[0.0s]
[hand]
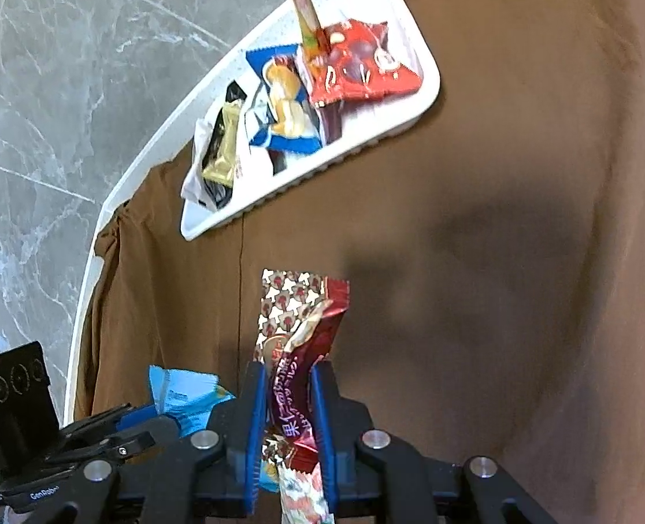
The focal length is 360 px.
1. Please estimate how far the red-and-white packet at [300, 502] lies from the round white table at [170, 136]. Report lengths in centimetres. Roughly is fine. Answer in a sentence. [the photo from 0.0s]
I'd say 48cm.
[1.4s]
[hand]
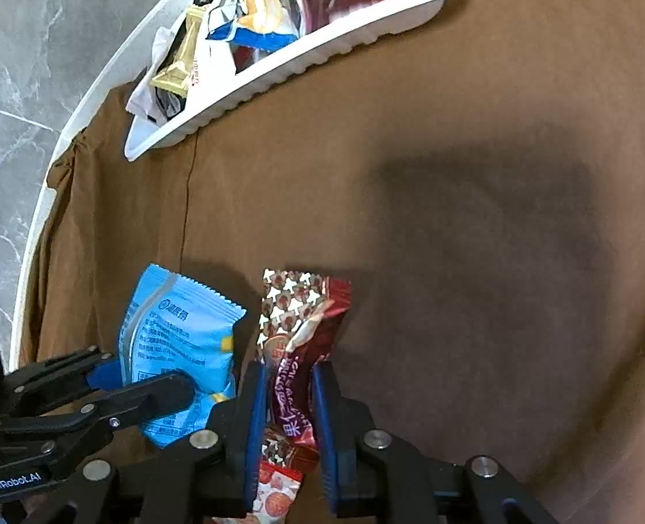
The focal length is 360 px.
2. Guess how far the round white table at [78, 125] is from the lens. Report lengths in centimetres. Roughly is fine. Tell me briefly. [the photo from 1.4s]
About 47cm.
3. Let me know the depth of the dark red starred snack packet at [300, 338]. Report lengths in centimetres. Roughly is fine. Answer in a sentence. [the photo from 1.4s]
I'd estimate 11cm.
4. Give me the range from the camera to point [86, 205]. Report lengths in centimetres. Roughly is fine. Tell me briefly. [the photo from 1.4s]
Estimated at 38cm.
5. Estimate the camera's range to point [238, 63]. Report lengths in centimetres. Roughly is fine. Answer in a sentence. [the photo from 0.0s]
The camera is 35cm from point [238, 63].
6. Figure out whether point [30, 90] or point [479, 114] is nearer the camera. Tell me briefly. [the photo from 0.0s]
Point [479, 114], I think.
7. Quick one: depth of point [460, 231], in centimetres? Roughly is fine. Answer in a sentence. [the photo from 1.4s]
I'd estimate 11cm.
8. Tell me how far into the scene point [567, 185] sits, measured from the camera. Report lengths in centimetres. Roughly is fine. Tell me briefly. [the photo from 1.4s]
Maybe 9cm.
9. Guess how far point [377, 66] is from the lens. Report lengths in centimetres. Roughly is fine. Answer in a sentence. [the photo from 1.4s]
It's roughly 15cm from the lens.
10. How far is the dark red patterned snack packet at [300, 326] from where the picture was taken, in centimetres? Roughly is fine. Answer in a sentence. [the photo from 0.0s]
That's 11cm.
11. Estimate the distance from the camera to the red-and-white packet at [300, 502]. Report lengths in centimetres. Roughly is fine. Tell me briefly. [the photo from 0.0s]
Looks like 16cm.
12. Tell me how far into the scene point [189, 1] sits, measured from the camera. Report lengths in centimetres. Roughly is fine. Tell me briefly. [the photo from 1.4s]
Somewhere near 28cm.
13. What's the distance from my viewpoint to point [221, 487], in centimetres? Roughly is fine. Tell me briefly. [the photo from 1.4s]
6cm or so.
